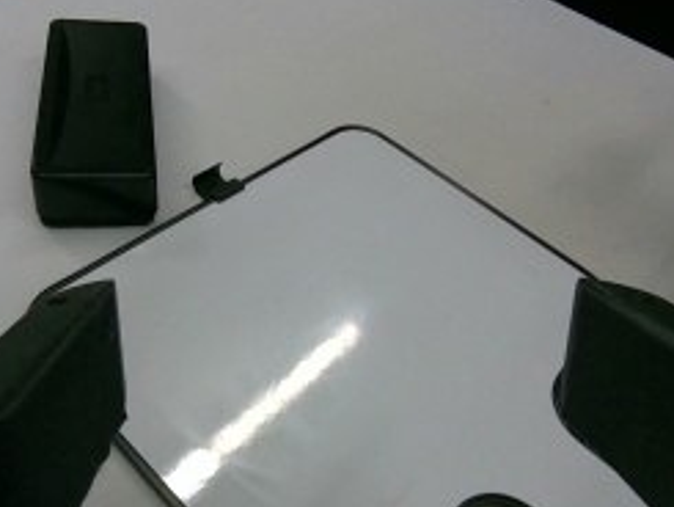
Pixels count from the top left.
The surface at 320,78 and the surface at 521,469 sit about 25cm from each other.
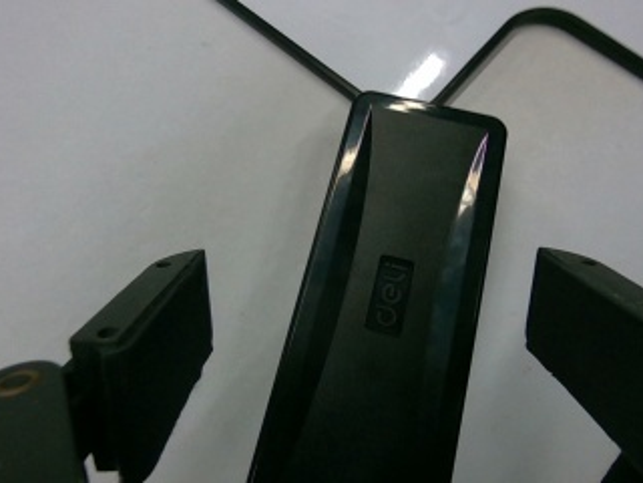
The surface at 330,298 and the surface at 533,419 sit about 8cm from each other.
